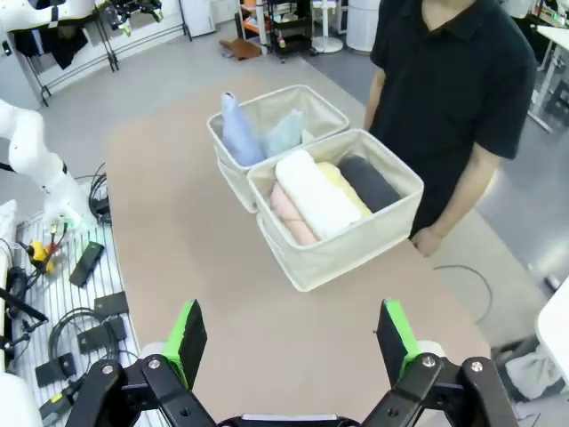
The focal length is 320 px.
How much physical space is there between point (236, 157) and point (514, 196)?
1.985 metres

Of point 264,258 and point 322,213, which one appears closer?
point 322,213

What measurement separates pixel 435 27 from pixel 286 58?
276.0 centimetres

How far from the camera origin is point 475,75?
1.616 ft

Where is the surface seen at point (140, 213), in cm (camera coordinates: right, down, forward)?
(-36.3, -1.6, 76.0)

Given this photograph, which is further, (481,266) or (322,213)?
(481,266)

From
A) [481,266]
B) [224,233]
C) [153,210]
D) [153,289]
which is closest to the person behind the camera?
[153,289]

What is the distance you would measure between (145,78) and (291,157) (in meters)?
3.160

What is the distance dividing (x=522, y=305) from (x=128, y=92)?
3715 mm

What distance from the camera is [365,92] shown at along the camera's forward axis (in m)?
2.506

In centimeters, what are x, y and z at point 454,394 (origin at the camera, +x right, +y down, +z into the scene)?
(5.4, 5.5, 8.2)

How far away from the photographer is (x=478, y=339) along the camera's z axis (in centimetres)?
51.1

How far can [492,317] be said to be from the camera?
4.499ft

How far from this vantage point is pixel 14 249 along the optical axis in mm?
869

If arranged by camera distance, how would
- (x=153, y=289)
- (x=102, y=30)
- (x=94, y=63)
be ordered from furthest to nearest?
1. (x=94, y=63)
2. (x=102, y=30)
3. (x=153, y=289)

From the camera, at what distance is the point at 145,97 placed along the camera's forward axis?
2.765m

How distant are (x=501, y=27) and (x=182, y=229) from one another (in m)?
0.795

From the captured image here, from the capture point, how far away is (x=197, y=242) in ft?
2.284

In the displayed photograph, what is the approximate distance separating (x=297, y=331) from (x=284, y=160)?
32.8 cm

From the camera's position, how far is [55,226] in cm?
87.7

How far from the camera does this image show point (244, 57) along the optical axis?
3007 millimetres

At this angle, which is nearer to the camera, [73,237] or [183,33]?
[73,237]

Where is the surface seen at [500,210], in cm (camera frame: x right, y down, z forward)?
(137.3, -6.3, 174.5)
